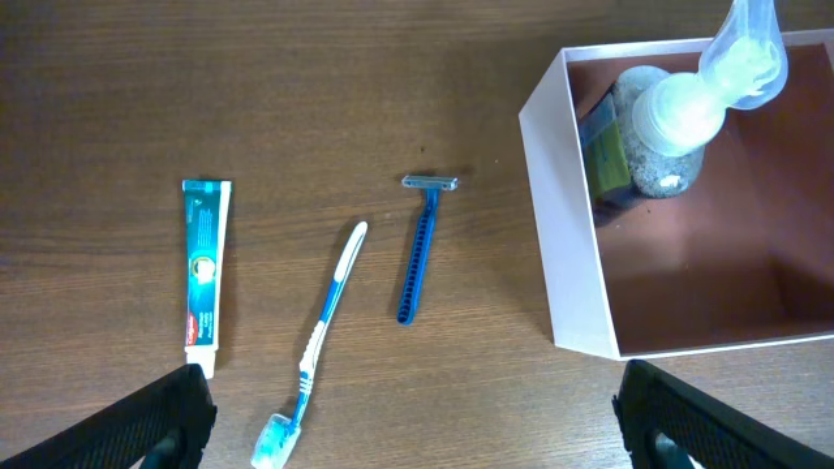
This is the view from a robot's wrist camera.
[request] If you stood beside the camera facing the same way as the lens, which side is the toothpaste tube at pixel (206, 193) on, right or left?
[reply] left
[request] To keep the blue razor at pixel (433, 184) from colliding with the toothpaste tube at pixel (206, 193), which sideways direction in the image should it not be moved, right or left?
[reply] left
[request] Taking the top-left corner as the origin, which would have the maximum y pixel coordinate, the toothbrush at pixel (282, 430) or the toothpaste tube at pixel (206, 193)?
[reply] the toothbrush
